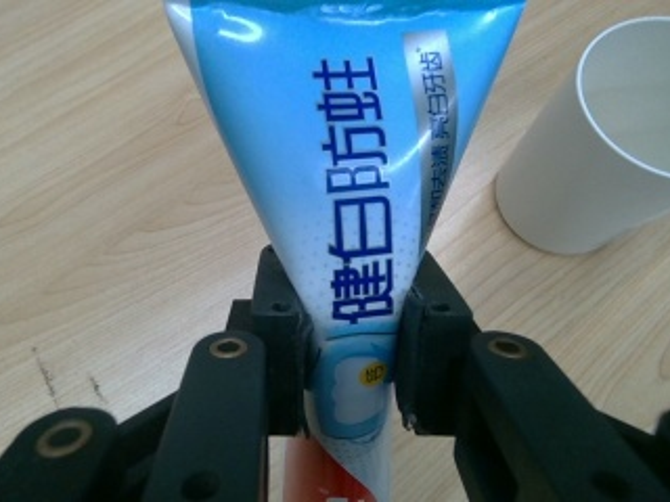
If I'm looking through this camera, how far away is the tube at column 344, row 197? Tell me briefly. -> 0.078 metres from the camera.
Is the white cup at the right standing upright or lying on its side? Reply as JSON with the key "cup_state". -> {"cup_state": "upright"}
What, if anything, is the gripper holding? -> A toothpaste tube
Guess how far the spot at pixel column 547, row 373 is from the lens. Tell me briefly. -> Approximately 0.068 metres.
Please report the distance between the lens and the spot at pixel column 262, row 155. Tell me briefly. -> Roughly 0.076 metres from the viewpoint.
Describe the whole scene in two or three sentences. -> A black gripper is clamped around a blue, white and red tube printed with Chinese characters. Below it is a light wood-grain surface with a couple of small dark marks. A plain white cup stands at the right side of the view.
